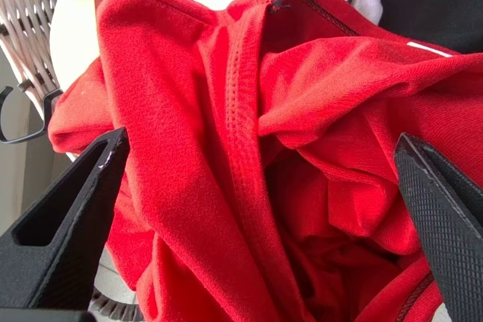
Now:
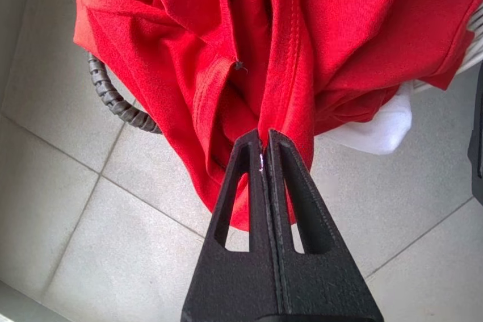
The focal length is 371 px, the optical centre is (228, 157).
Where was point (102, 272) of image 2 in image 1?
out of view
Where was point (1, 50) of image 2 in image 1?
[37, 184]
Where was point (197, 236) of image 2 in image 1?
out of view
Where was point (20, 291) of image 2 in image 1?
out of view
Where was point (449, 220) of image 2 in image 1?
out of view
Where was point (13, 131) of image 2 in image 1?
hidden
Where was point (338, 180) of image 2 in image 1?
hidden
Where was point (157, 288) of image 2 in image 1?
out of view
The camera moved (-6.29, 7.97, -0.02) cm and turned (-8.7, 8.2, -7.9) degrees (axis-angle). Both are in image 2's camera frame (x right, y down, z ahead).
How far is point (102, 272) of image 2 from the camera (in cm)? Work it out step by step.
Same point in image 1: out of view, so can't triangulate
Depth ≈ 96.7 cm
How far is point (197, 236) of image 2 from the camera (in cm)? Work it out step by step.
Same point in image 1: out of view, so can't triangulate
Depth ≈ 83.0 cm
